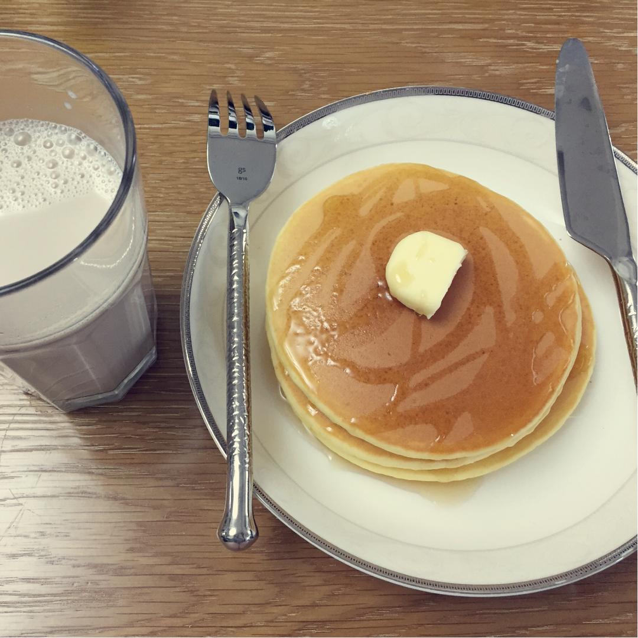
How big is the fork tine near column 266, row 120 along its longest side? A rough figure will do.
2 centimetres
the stack of pancake near column 416, row 358 how wide
A rough figure will do.
13 centimetres
how long is the thing, the silver fork near column 238, row 188
A rough figure will do.
18 centimetres
At what distance from the camera does the pat of butter near column 423, row 270 appear? A rough figure will do.
38 centimetres
